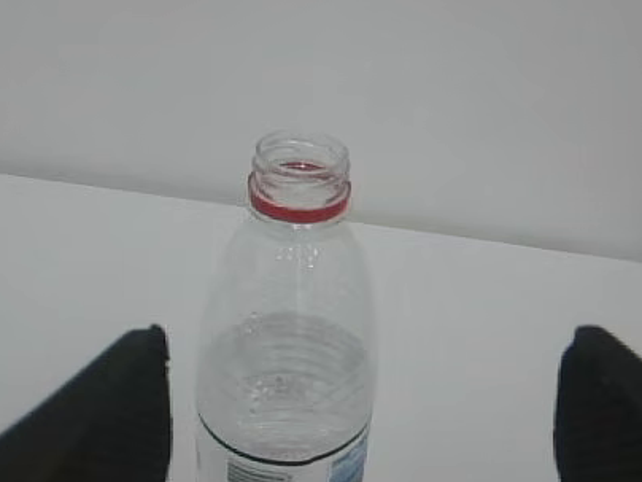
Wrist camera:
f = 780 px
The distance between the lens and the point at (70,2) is 55.4 centimetres.
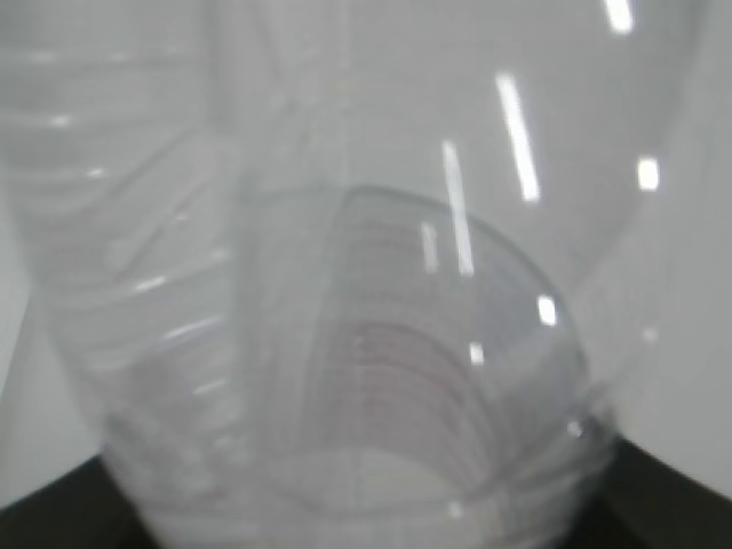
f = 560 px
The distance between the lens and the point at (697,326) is 31.7 centimetres.
